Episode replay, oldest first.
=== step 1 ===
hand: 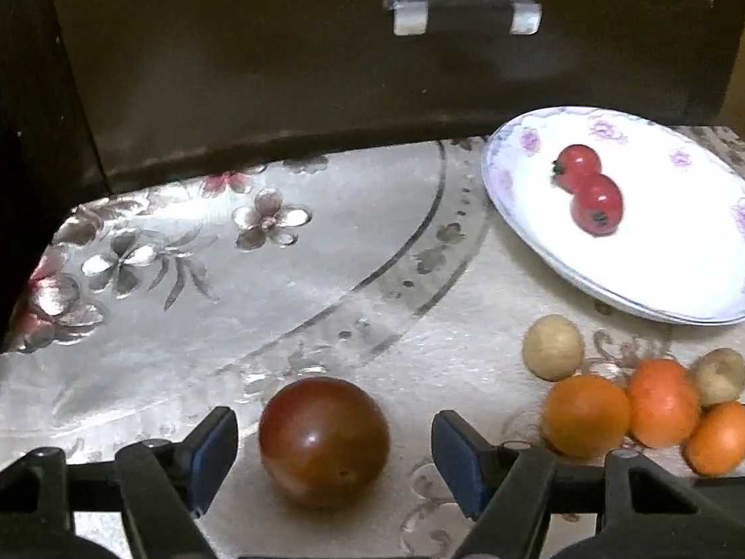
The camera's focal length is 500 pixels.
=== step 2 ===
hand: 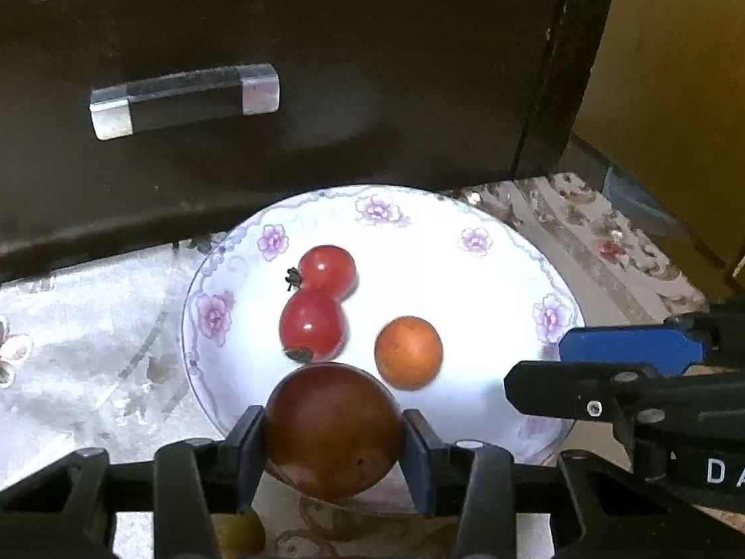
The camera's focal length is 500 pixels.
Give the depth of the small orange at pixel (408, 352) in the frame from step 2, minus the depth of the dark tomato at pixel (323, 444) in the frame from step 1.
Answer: 2.7 inches
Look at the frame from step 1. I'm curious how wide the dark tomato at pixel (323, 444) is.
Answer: about 1.6 inches
